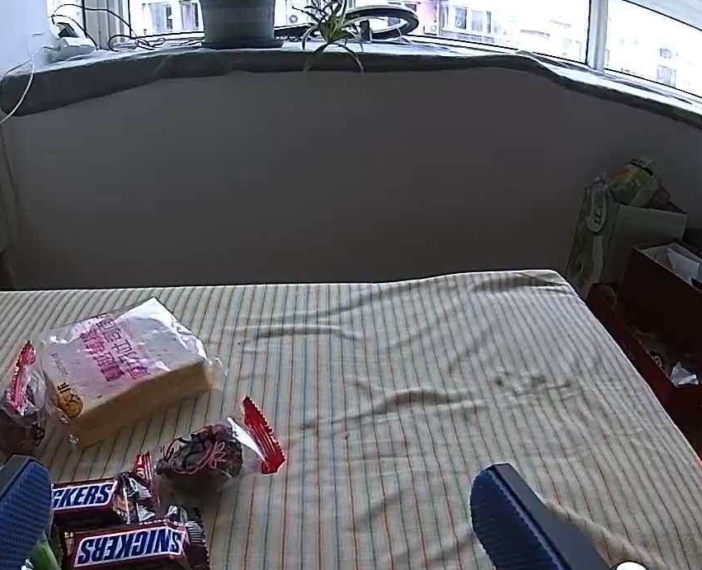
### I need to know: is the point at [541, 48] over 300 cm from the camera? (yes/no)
no

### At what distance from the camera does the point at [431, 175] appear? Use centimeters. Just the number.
84.7

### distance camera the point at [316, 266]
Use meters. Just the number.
0.897

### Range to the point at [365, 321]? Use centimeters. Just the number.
42.1

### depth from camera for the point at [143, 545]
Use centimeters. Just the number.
20.0

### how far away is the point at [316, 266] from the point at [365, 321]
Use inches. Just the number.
19.1

